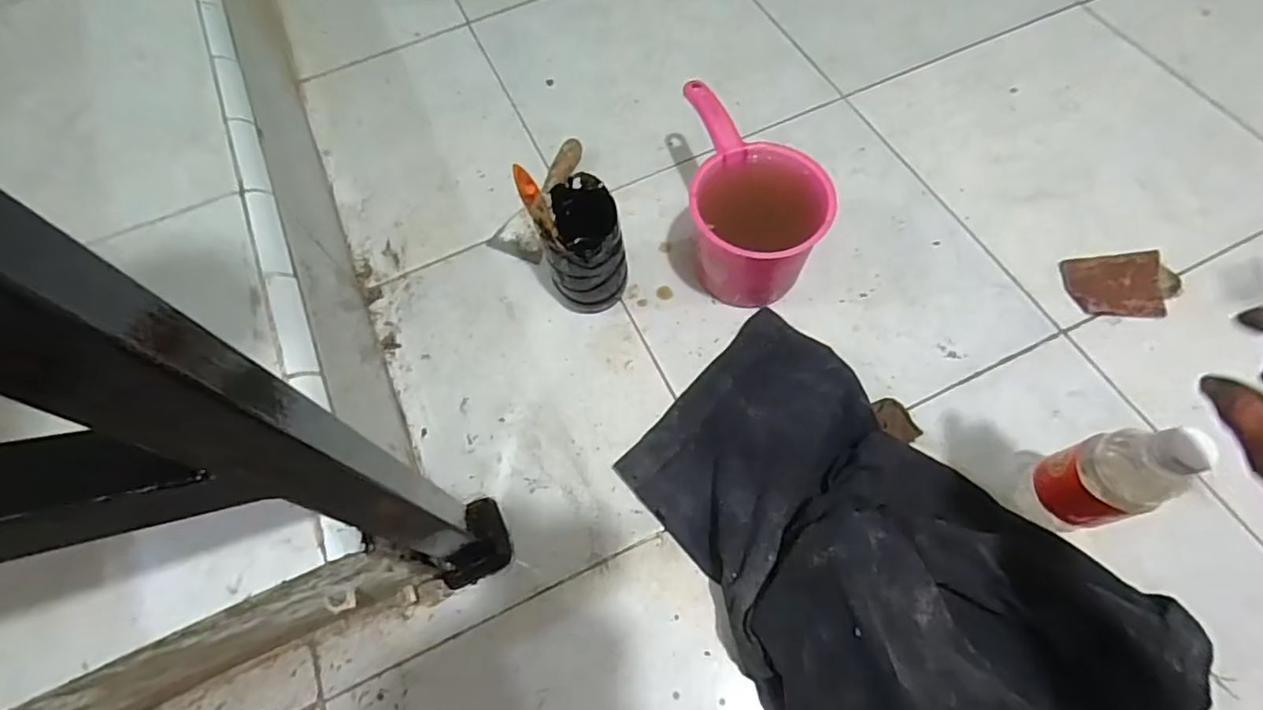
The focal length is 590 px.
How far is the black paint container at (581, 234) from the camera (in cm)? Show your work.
Endpoints: (575, 173), (598, 312)
Real size ≈ 15.1 cm
Apparent size = √((598 − 575)² + (312 − 173)²) = 141 px
Depth = focal length × real size ÷ apparent size = 590 × 15.1 ÷ 141 = 63.2 cm
